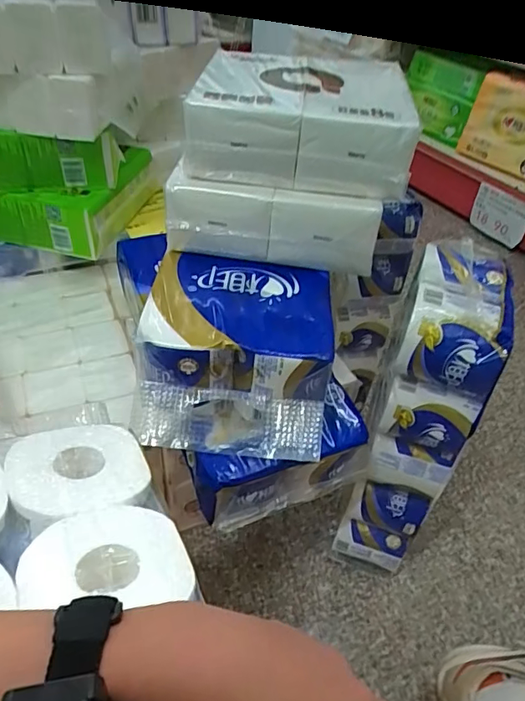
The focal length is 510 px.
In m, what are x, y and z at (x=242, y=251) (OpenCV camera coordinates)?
(-0.025, -0.122, 0.624)

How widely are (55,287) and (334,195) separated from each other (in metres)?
0.56

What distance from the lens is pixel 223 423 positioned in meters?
0.57

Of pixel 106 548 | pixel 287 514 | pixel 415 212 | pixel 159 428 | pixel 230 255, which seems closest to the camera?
pixel 106 548

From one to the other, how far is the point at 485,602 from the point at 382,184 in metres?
0.68

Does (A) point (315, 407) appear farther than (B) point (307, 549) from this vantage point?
No

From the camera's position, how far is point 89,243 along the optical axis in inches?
34.40

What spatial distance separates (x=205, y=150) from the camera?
57.2 cm

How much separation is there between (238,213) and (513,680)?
2.031ft

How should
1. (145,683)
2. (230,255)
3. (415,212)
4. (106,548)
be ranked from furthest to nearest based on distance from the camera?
(415,212) > (230,255) > (106,548) > (145,683)

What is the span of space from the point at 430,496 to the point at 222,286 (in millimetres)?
396

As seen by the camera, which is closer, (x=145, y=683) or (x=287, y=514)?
(x=145, y=683)

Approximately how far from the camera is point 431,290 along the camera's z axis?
22.82 inches

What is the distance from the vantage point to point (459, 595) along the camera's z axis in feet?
2.71

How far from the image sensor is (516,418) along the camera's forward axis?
1.16 meters

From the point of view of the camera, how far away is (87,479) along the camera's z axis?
1.212 ft

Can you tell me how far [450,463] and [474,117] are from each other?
1.83m

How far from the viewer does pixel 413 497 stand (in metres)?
0.72

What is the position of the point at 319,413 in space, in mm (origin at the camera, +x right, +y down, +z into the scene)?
(60, 66, 531)

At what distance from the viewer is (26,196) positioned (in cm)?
85.5

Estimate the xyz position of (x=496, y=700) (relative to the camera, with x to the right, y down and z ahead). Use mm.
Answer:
(259, 386, 559)

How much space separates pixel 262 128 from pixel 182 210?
13.0 centimetres

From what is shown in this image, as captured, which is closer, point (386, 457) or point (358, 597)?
point (386, 457)
